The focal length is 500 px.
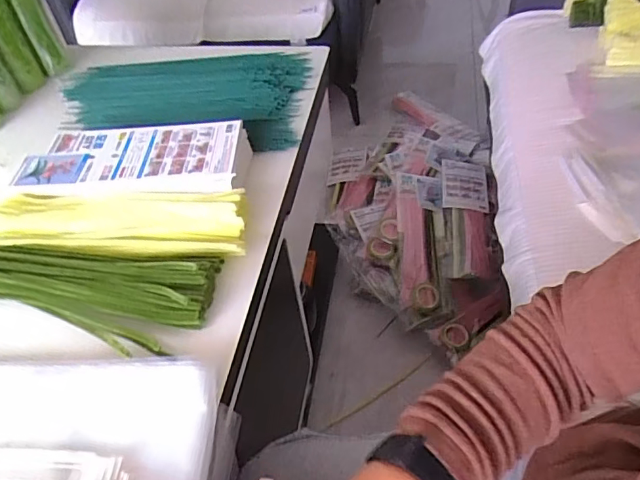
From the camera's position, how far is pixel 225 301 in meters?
0.531

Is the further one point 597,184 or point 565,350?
point 597,184

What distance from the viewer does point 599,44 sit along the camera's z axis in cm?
116.1

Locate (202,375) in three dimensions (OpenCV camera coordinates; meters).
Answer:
(-0.106, 0.122, 0.457)

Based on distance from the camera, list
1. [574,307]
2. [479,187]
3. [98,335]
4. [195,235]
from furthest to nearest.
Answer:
[479,187]
[195,235]
[98,335]
[574,307]

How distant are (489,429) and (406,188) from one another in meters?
0.951

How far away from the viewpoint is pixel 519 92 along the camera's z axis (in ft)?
3.491

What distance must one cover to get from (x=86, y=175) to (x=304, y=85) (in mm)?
360

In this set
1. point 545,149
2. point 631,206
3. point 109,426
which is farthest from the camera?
point 545,149

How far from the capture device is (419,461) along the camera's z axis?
306 mm

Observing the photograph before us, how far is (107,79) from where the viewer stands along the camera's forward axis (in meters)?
0.866

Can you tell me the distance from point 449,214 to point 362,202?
263 mm

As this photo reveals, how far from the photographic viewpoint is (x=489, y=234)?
3.858ft

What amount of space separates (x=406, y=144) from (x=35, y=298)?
1.239 metres

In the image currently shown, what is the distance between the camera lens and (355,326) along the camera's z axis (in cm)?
113.9

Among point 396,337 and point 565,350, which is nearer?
point 565,350

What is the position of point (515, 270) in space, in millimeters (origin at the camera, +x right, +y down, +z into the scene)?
(315, 49, 805)

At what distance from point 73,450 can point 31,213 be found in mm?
307

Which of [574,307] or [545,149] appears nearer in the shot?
[574,307]

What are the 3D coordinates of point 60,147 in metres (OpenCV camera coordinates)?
(-0.345, -0.123, 0.675)

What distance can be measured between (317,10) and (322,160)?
41.8 centimetres

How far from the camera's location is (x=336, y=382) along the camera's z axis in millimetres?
1068

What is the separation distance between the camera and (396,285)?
44.72 inches
